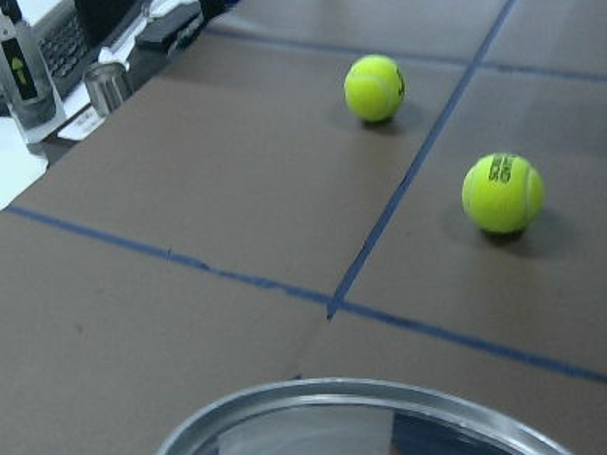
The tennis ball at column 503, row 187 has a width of 66 millimeters.
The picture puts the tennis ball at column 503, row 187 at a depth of 611 millimeters.
